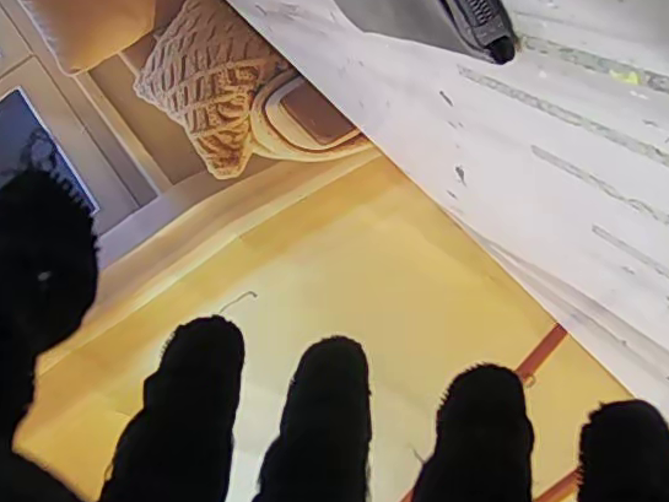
lens-to-spot at [527, 14] distance: 30.2 cm
lens-to-spot at [443, 98] distance: 44.6 cm
lens-to-spot at [284, 44] distance: 69.6 cm
lens-to-spot at [127, 166] distance: 67.5 cm
lens-to-spot at [420, 152] distance: 57.1 cm
